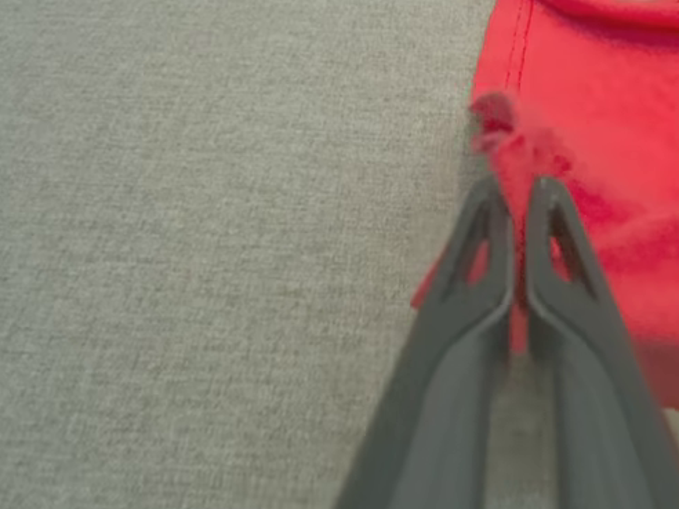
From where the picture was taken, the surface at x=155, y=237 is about 20.9 centimeters away.
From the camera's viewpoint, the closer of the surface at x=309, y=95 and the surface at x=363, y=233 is the surface at x=363, y=233.
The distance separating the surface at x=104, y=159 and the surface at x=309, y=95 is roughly 6.9 centimeters.
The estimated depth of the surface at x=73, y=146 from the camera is 23.6 centimeters.
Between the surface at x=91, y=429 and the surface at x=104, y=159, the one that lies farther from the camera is the surface at x=104, y=159.
